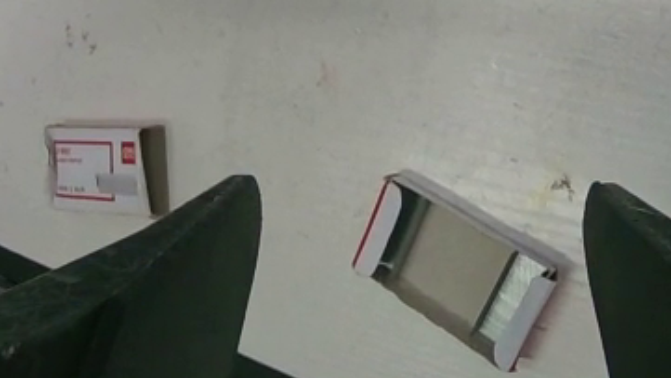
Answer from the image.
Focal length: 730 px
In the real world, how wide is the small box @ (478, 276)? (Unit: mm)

45 millimeters.

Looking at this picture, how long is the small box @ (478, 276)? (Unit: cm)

6.8 centimeters.

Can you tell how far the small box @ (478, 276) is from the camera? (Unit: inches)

10.1 inches.

